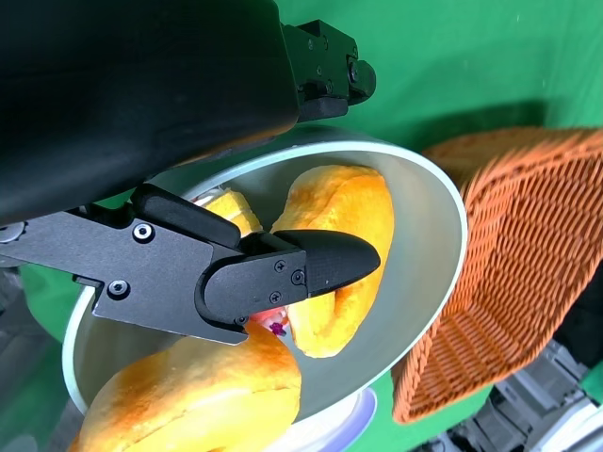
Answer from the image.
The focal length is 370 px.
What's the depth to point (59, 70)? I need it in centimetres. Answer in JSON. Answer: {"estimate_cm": 6.0}
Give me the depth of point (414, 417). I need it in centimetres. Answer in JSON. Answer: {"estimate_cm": 35.5}
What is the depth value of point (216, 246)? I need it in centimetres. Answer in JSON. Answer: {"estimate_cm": 11.1}
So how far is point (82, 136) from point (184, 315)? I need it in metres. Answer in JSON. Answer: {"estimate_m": 0.062}
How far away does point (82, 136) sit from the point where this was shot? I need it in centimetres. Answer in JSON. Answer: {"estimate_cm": 6.3}
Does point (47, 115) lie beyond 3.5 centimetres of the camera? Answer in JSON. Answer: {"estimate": true}
